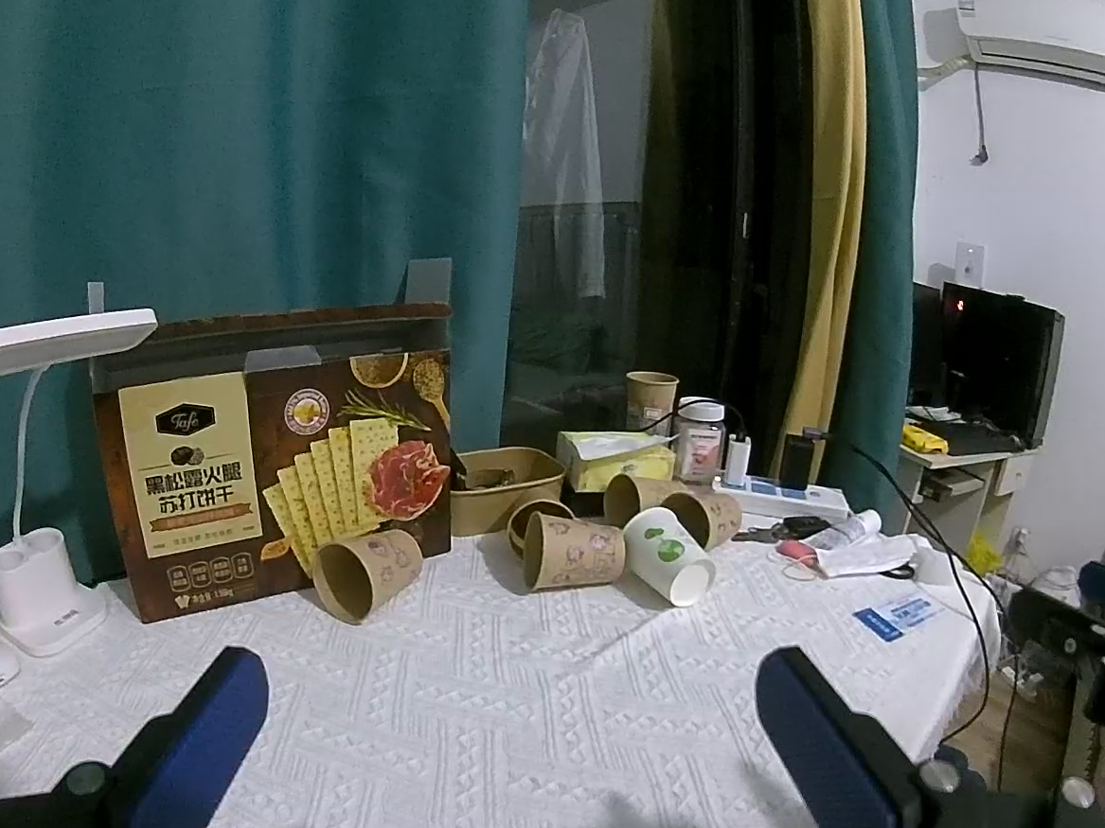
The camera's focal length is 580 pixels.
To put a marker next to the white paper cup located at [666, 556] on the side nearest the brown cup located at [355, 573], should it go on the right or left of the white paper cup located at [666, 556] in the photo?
Left
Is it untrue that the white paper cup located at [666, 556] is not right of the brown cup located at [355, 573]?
Yes
